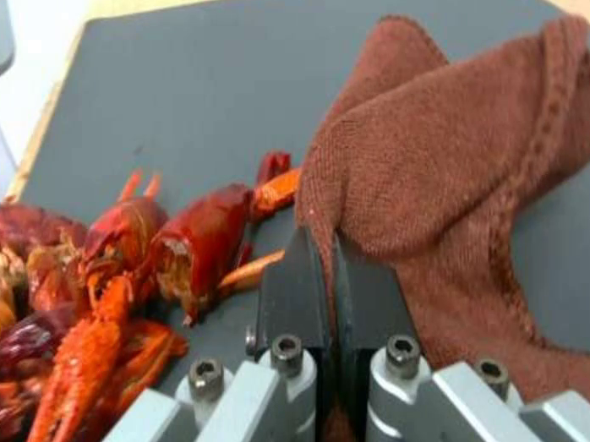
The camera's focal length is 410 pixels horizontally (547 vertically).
distance the spot at pixel column 85, row 320 and the spot at pixel column 433, row 146
(Unit: centimetres) No need to be exact. Just the number. 12
Give the depth of the spot at pixel column 587, row 191 relative to the camera. (Unit: centimetres) No need to be exact. Just the number. 20
Give me the depth of the spot at pixel column 85, row 320. (Unit: centimetres) No need to be exact. Just the number. 13
Can you tell how far the spot at pixel column 223, row 148 is from the camera, in centimetres? No need to be exact. Just the number. 23
What is the depth value of the spot at pixel column 535, row 10, in centimetres? No need to be exact. Just the number. 34
In this photo, does the spot at pixel column 432, row 307 lie less than 6 centimetres from the point the shot was taken from? (Y/N) N
Between the spot at pixel column 184, row 52 and the spot at pixel column 433, row 146, which is further from where the shot was taken? spot at pixel column 184, row 52
